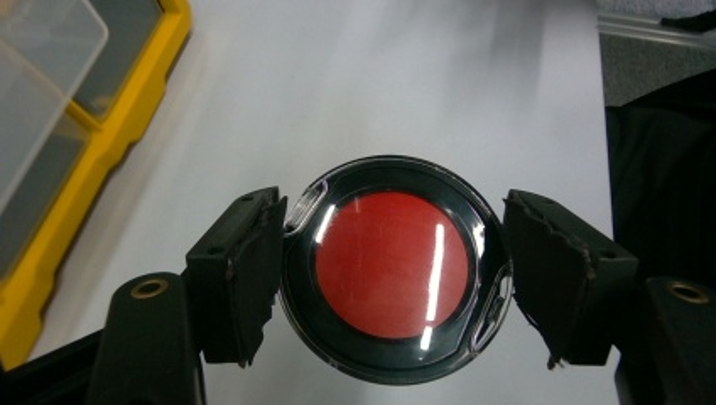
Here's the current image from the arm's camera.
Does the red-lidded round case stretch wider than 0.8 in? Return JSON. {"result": true}
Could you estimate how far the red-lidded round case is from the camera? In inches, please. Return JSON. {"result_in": 3.4}
